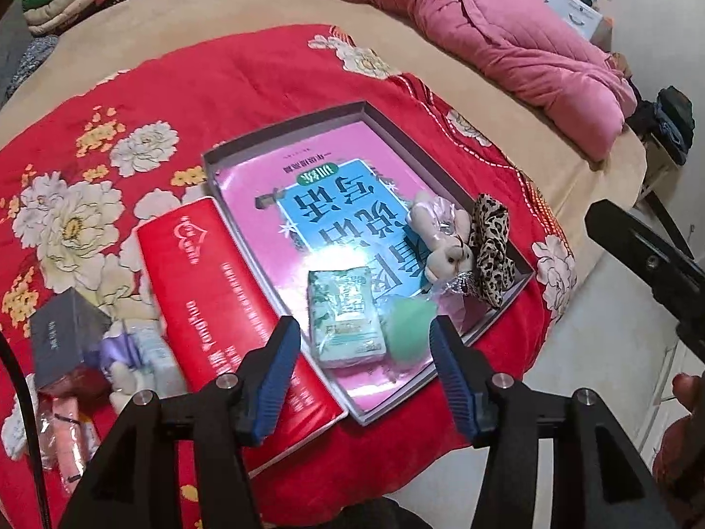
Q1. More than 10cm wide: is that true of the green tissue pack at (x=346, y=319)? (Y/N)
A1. N

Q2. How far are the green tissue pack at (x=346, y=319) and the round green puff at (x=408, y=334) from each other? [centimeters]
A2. approx. 4.9cm

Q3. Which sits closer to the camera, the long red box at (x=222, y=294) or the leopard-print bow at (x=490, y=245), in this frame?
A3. the long red box

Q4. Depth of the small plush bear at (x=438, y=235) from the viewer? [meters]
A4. approx. 0.280m

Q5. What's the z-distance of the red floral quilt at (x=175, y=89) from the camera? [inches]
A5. approx. 14.6in

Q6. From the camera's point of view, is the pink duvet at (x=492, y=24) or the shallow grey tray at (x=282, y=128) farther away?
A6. the pink duvet

